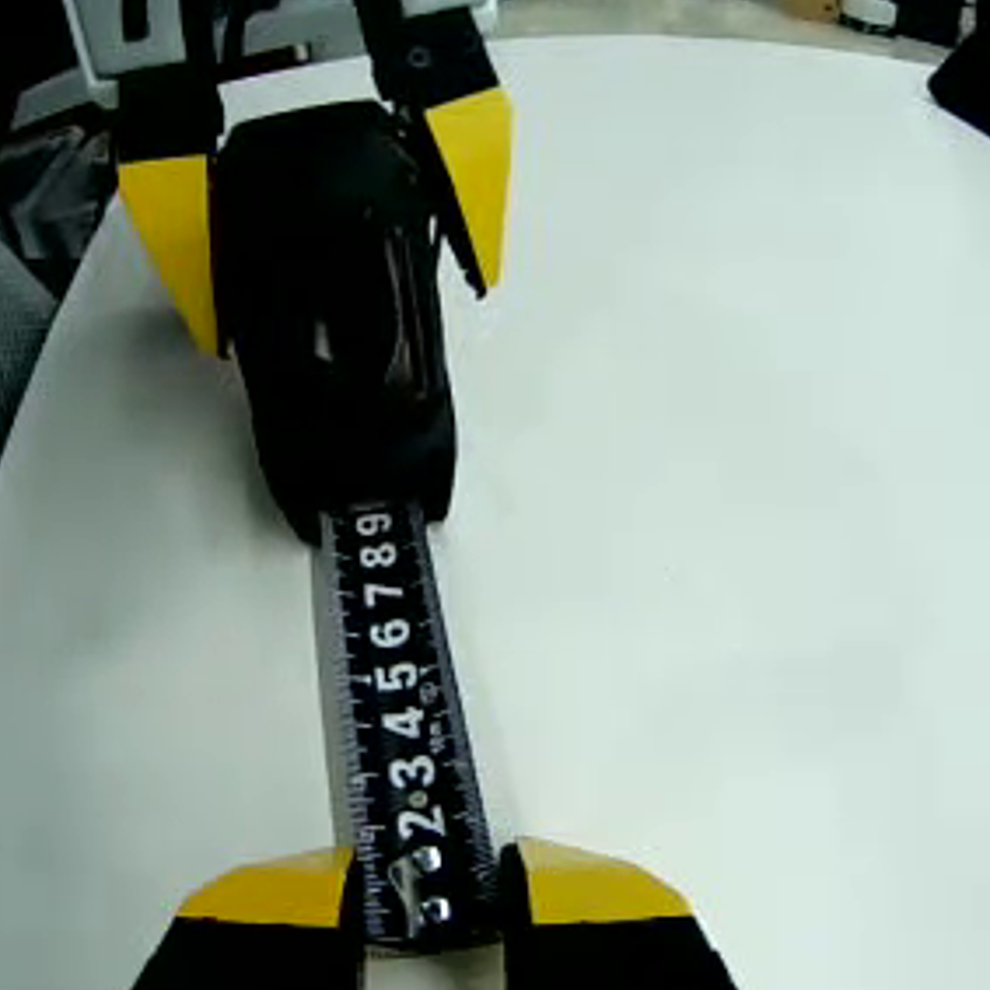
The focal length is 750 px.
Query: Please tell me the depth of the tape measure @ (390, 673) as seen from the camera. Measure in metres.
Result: Estimated at 0.144 metres.
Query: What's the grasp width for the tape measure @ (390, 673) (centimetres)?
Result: It measures about 2.5 centimetres.
